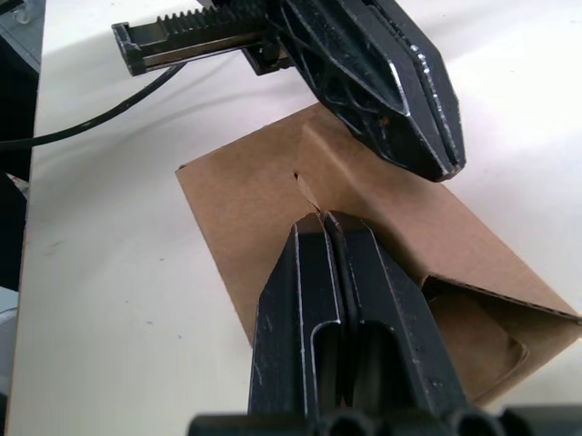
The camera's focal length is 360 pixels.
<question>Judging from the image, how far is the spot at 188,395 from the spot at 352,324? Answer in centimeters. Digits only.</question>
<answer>11.0</answer>
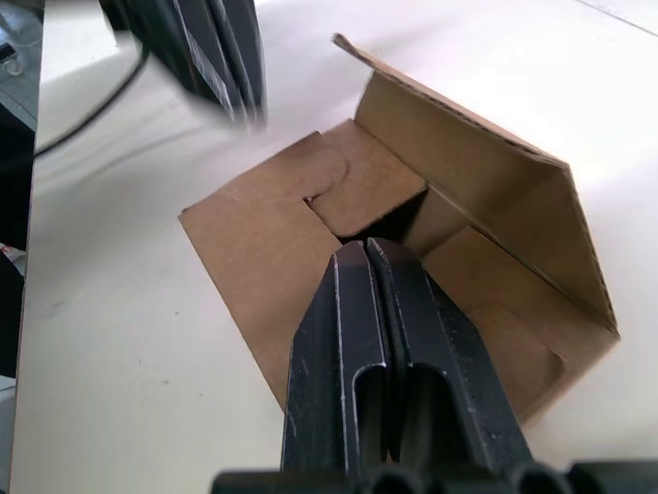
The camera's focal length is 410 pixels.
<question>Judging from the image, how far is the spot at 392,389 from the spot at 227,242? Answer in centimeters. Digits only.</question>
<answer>7.4</answer>
